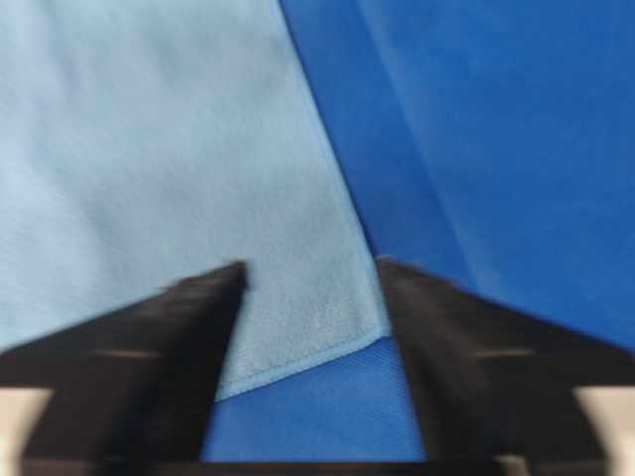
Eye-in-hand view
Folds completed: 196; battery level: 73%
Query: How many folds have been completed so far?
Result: 196 folds
Query: Is the towel near (148, 149) less than 380 mm away from where the picture was taken? (Y/N)
Result: Y
Query: Identify whichever of pixel (388, 101) and pixel (366, 378) lies farther from the camera.
Result: pixel (388, 101)
Query: From the camera, how far is pixel (325, 126)? A rough figure will do.
Result: about 298 mm
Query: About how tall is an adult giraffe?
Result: An adult giraffe usually stands about 4.3 to 5.5 metres tall.
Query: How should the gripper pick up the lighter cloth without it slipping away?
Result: Pinch a small fold of it gently between the jaws, then lift slowly.
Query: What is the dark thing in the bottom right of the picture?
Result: One of the gripper's jaws
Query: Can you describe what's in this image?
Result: A close-up shows the two dark, blurry jaws of a gripper near the corner of a light blue cloth, which lies on a darker blue fabric surface.
Query: Which one is closer up, pixel (271, 259) or pixel (616, 374)?
Result: pixel (616, 374)
